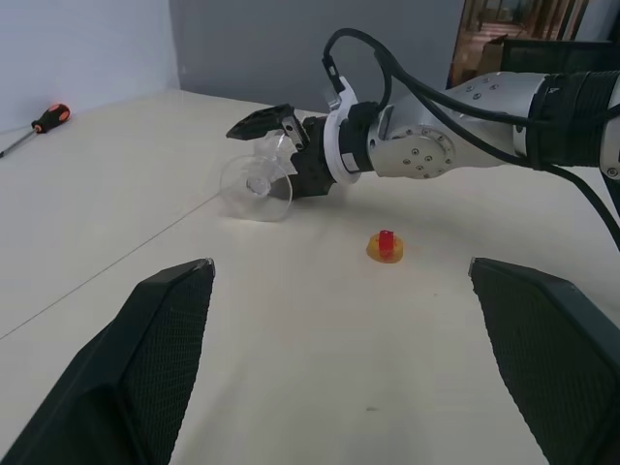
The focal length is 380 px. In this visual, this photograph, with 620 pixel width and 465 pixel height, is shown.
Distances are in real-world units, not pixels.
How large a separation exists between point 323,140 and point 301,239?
8.9 cm

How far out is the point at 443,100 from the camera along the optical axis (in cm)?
25.9

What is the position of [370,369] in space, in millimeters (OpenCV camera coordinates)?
(36, 82, 227)

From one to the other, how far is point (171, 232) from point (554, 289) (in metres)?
0.33

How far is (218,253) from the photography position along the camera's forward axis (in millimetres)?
324

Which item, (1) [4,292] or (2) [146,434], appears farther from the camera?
(1) [4,292]

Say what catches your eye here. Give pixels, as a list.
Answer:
- wine glass [259,183]

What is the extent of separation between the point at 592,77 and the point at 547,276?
0.22m

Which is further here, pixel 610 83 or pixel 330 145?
pixel 330 145

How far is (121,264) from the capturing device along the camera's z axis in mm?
307

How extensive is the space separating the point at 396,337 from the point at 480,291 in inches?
6.33

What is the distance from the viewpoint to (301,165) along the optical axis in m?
0.35

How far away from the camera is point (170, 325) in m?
0.07

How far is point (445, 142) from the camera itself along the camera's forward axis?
0.914 ft

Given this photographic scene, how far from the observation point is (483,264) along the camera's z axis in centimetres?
9.6

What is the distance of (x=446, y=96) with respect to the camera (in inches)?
10.23

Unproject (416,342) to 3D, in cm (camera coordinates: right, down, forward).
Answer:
(6.8, 7.0, 24.5)

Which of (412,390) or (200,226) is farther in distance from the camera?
(200,226)
